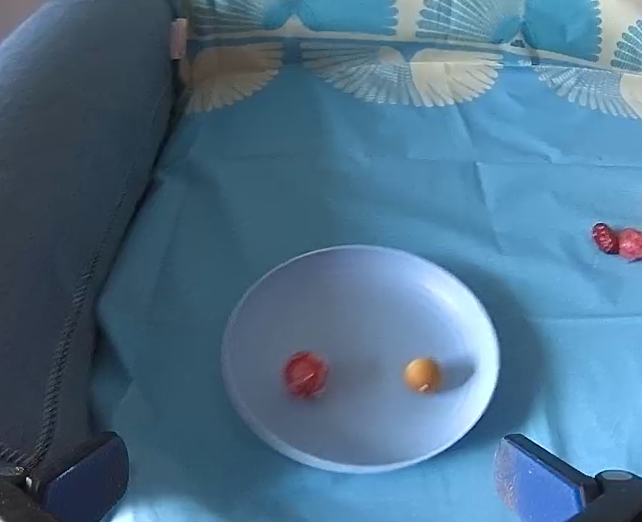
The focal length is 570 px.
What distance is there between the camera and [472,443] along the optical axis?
1.178 ft

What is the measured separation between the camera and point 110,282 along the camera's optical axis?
456 millimetres

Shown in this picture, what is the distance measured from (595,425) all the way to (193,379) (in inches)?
11.63

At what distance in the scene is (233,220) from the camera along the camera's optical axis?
52.0 cm

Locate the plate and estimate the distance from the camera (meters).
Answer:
[453, 312], 0.422 meters

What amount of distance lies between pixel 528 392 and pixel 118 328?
1.034 feet

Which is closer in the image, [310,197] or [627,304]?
[627,304]

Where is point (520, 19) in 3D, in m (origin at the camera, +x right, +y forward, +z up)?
(0.266, 0.674, 0.327)

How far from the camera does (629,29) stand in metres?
0.668

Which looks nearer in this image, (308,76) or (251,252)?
(251,252)

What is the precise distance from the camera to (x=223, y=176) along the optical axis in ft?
1.861

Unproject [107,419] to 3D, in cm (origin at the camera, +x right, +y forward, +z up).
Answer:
(-14.8, 35.9, -10.8)

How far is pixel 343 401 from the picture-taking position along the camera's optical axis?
378 mm

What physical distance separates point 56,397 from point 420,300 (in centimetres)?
27.8

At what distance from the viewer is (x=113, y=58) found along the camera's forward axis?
0.530 metres

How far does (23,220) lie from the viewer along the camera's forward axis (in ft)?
1.171

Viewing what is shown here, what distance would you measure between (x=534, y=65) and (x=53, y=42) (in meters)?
0.594

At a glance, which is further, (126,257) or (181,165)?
(181,165)
